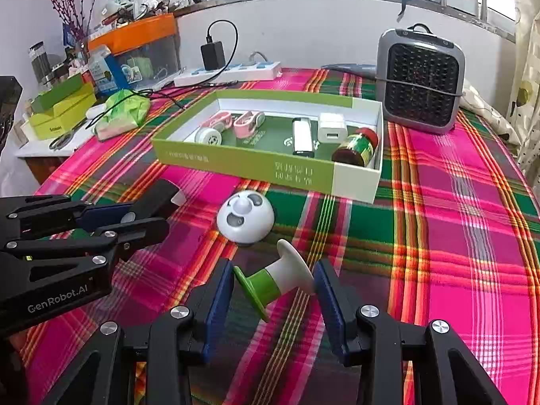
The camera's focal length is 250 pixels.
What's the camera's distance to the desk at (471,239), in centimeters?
Approximately 15.2 centimeters.

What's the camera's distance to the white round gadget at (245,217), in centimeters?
Approximately 17.4 centimeters.

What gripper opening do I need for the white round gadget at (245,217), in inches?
1.7 inches, roughly.

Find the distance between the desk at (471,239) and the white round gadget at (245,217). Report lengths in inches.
Roughly 7.4 inches in a straight line.

